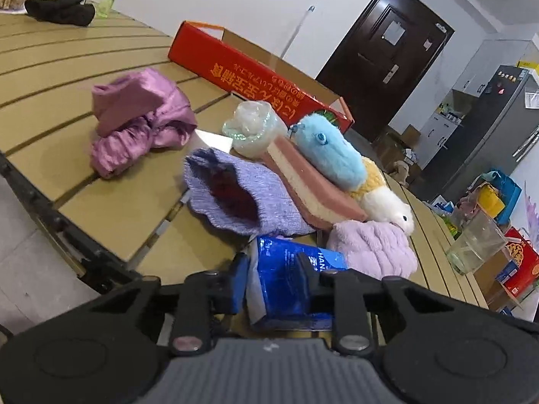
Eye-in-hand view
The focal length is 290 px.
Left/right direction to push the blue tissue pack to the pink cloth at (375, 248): right.
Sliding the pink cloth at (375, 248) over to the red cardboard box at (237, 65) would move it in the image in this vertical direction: up.
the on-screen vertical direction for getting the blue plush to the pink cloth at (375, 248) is down
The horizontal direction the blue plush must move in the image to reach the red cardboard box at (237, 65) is left.
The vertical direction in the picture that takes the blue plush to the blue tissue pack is down.
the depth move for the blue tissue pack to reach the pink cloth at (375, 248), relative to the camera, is farther
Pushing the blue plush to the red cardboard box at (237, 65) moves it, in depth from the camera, farther
